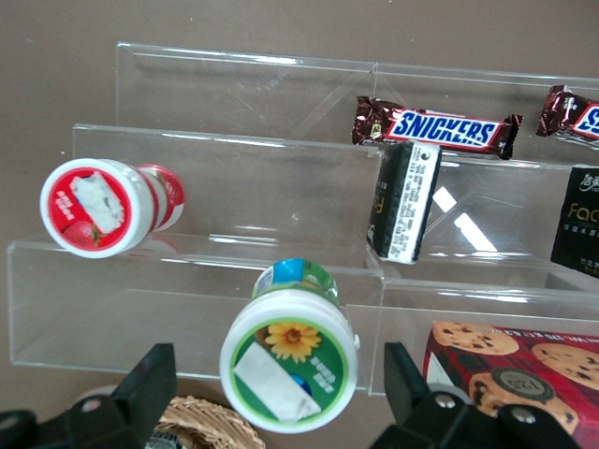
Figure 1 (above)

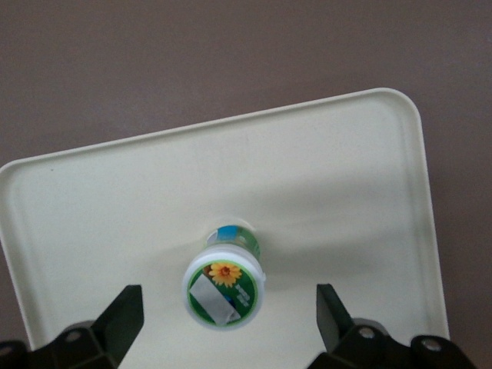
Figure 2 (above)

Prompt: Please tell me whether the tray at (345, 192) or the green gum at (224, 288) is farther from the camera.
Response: the tray

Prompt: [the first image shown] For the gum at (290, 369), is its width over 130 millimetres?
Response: nope

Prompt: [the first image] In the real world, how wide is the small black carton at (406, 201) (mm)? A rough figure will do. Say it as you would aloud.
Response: thirty-nine millimetres

